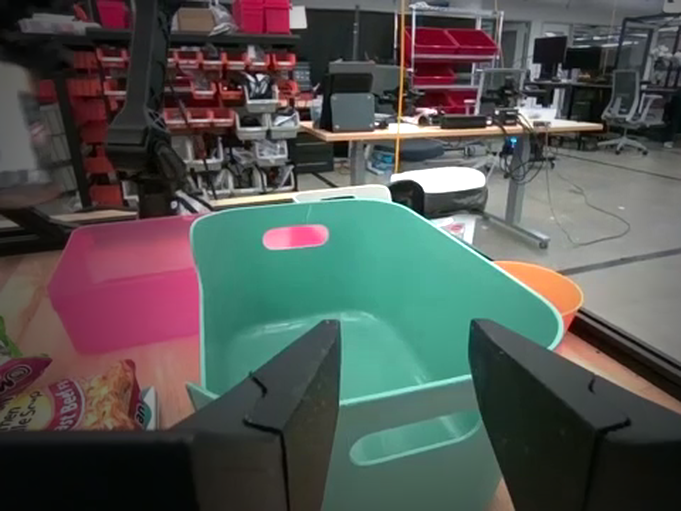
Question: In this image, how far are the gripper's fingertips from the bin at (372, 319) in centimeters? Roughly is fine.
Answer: 34 cm

